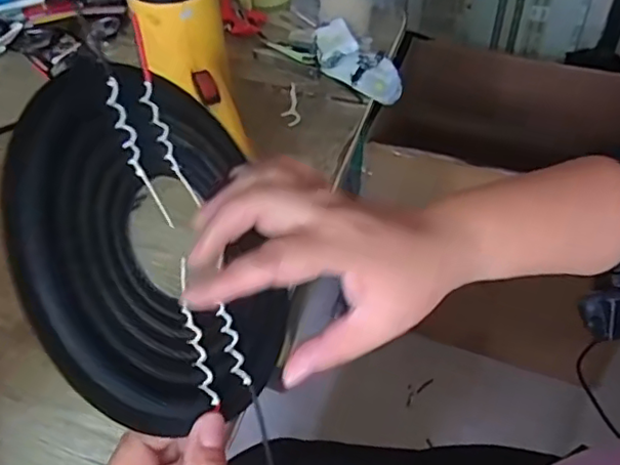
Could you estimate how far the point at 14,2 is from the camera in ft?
2.34

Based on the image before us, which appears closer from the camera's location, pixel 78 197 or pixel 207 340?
pixel 78 197

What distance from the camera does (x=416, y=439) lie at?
3.624 feet

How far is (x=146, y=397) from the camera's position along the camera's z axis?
0.26 metres

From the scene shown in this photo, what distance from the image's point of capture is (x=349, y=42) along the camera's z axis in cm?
61.4

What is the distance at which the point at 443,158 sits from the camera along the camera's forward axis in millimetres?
920

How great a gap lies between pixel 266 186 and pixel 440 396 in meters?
0.94

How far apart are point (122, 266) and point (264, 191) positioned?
0.07 m

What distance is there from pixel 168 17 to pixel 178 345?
0.27 metres

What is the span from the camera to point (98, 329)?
0.25 metres

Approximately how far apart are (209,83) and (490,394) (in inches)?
35.46

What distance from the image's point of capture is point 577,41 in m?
1.50

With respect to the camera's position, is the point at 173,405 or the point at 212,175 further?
the point at 212,175

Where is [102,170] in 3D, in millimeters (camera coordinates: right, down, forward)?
(-93, -28, 272)

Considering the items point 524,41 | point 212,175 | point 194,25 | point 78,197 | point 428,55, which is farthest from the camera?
point 524,41

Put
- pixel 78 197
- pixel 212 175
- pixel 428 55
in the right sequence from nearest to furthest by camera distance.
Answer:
pixel 78 197 < pixel 212 175 < pixel 428 55

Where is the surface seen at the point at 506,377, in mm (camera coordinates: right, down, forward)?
(363, 268, 1159)

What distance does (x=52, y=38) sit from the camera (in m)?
0.68

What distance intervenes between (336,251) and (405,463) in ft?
1.13

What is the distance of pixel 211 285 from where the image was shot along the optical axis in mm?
271

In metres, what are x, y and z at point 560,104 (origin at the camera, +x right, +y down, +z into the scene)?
(0.447, -0.229, 1.126)

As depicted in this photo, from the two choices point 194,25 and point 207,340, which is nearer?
point 207,340

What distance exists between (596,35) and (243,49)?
3.964 feet
